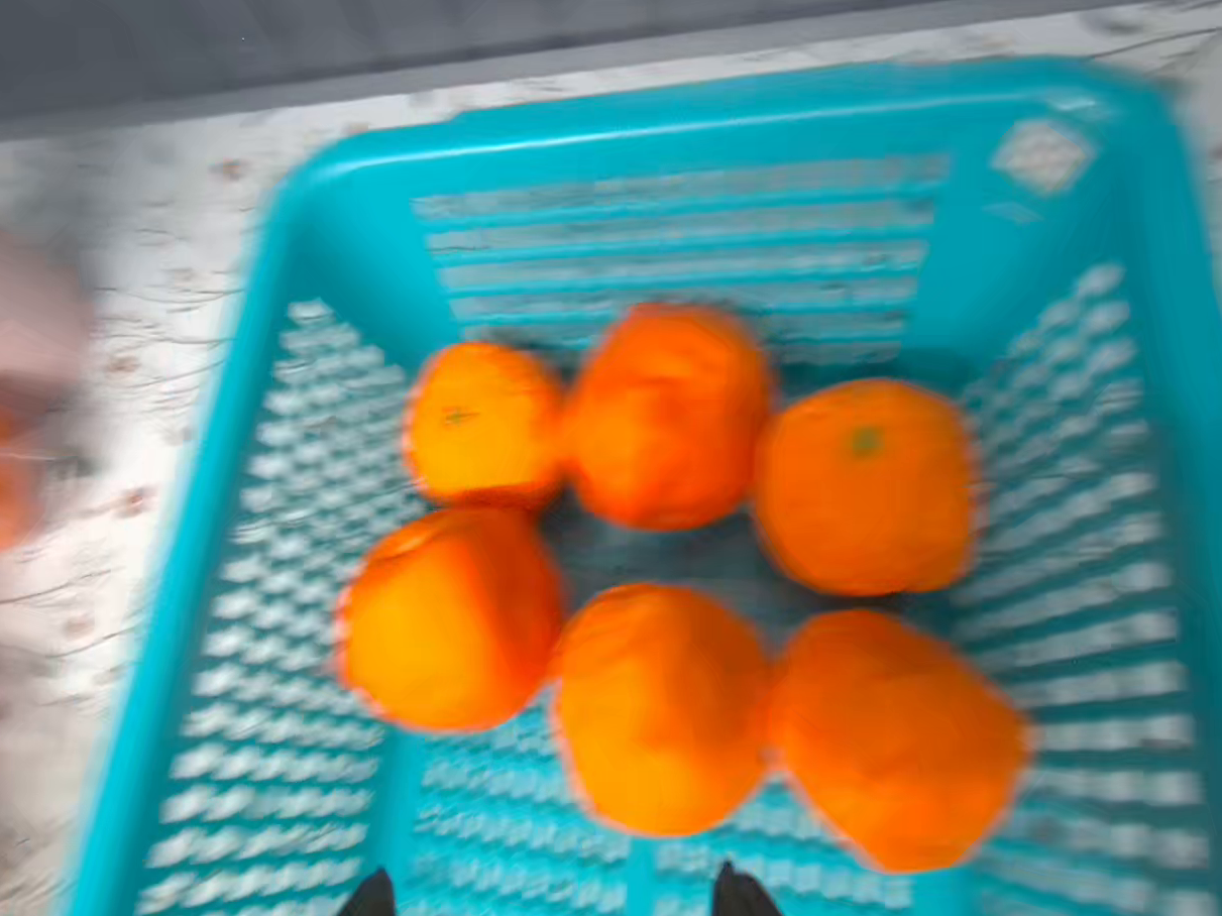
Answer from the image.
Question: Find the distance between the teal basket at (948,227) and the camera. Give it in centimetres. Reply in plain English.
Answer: The z-distance from the camera to the teal basket at (948,227) is 21.9 cm.

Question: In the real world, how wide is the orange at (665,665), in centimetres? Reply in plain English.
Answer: To fit around the orange at (665,665), the fingers should spread 6.2 cm.

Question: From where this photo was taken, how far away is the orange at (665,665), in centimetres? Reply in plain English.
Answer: The orange at (665,665) is at a depth of 19.6 cm.

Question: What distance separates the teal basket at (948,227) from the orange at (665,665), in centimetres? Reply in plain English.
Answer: The distance of the teal basket at (948,227) from the orange at (665,665) is about 16.0 cm.

